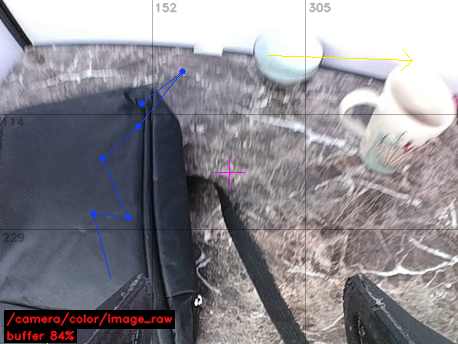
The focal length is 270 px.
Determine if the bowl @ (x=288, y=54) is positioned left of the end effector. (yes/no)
No

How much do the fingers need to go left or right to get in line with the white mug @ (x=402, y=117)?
Right by 0.164 m

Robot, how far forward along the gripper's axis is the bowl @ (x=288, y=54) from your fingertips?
About 0.394 m

